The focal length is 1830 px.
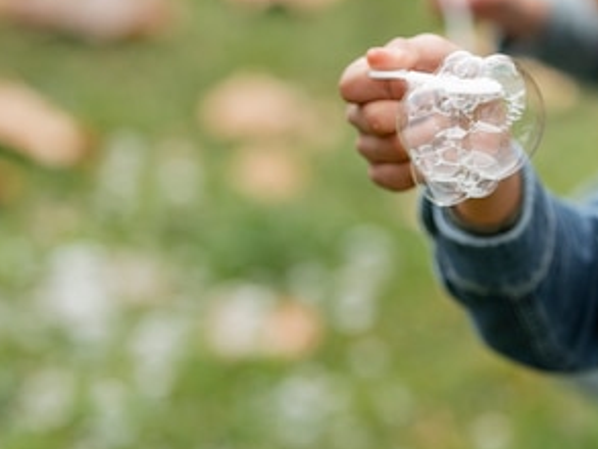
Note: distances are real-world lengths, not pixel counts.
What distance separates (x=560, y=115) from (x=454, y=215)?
2619mm

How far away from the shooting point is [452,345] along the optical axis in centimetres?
341

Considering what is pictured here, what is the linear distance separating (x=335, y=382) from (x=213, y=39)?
1.48 m

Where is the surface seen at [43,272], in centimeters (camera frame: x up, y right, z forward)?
(-9, -48, 347)

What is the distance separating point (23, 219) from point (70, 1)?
98 centimetres

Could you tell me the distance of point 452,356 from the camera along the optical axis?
11.1ft

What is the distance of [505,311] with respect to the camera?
1756mm

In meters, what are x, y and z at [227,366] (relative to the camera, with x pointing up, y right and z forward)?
(-0.25, -0.13, 3.26)

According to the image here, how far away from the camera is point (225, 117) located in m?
4.12

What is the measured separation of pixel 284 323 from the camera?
3395 millimetres

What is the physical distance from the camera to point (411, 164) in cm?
156

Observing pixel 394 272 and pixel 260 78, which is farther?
pixel 260 78

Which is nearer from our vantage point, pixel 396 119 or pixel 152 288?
pixel 396 119

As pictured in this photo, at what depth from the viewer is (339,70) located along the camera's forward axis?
4.42m

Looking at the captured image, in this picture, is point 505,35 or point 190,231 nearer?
point 505,35

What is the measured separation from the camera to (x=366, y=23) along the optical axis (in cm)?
459

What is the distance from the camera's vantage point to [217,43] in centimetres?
447

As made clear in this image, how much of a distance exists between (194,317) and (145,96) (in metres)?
0.94

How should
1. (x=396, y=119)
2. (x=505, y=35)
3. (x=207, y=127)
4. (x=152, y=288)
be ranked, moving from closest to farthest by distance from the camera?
(x=396, y=119) < (x=505, y=35) < (x=152, y=288) < (x=207, y=127)

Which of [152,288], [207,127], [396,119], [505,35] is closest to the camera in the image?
[396,119]

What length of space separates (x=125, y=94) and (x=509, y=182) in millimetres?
2635

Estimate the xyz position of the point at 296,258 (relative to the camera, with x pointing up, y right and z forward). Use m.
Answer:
(-0.07, 0.00, 3.61)

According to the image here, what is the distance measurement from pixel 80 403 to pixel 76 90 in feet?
4.20
